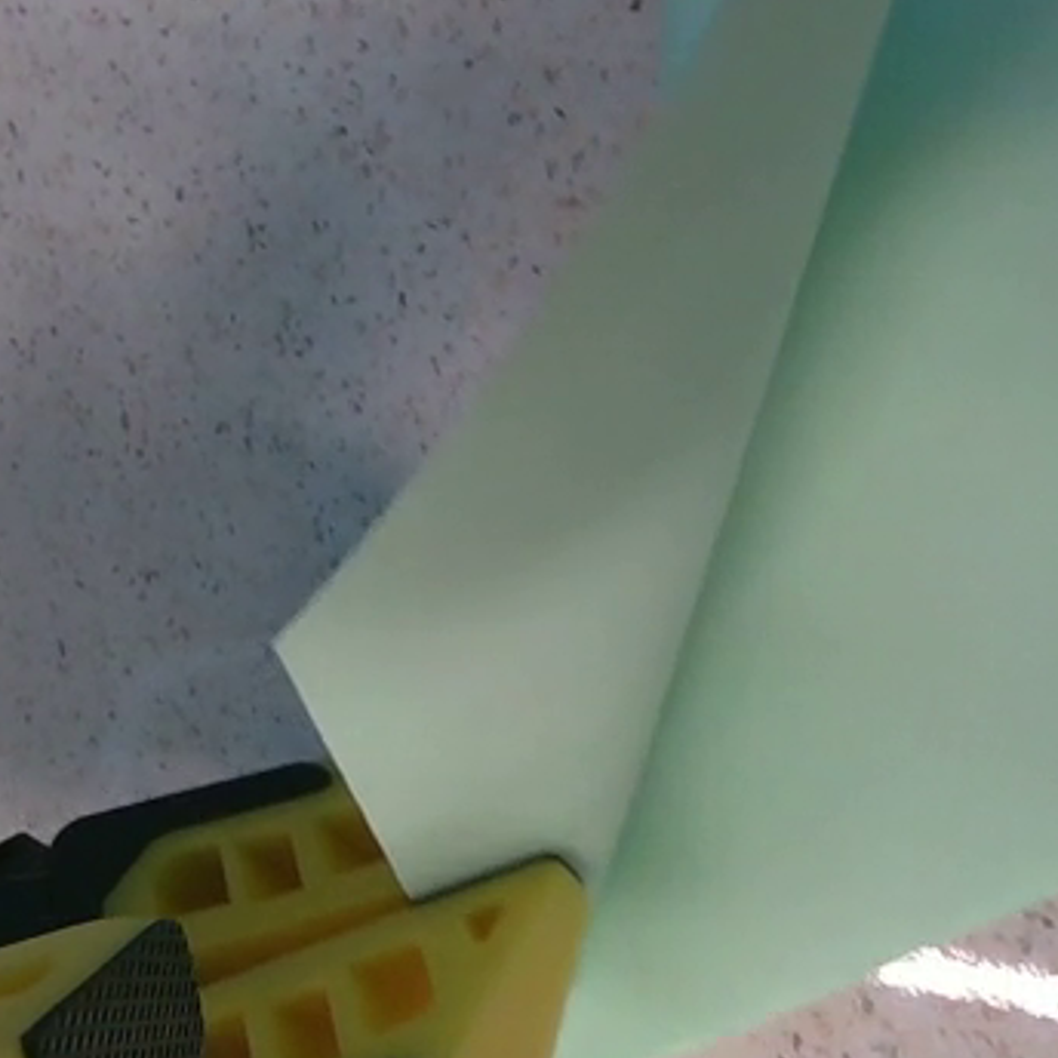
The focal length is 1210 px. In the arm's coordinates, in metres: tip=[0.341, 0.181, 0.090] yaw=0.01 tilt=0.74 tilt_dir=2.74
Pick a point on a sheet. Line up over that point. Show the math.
Sheet: at (1050, 459)
Spot straight below the gripper: (1049, 705)
Offset right in the picture ≈ -0.002 m
Offset up in the picture ≈ 0.031 m
Picture right, in the arm's axes = (cos(yaw), sin(yaw)) = (cos(0.01), sin(0.01)) = (1.000, 0.010)
Picture up, in the arm's axes = (-sin(yaw), cos(yaw)) = (-0.010, 1.000)
Move = offset right × picture right + offset up × picture up = -0.002 × (1.000, 0.010) + 0.031 × (-0.010, 1.000) = (-0.002, 0.031) m
Target = tip + move = (0.341, 0.181) + (-0.002, 0.031) = (0.339, 0.212) m
Distance to move = √((-0.002)² + 0.031²) = 0.031 m
Already lined up (within 0.02 m)? 0.031 ≥ 0.02, so no
